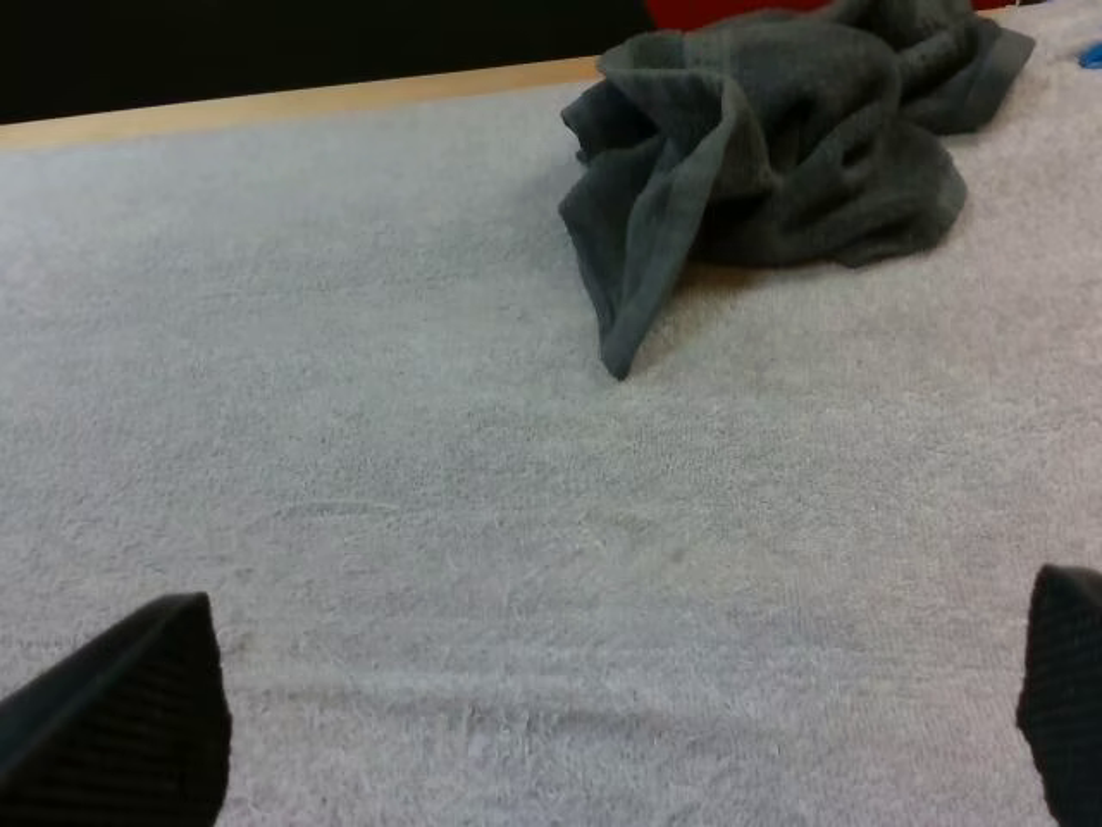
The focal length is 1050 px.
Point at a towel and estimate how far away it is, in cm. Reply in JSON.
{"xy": [767, 138], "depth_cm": 48.9}
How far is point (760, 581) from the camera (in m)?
0.380
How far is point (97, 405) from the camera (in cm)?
54.7
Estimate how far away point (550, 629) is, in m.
0.385
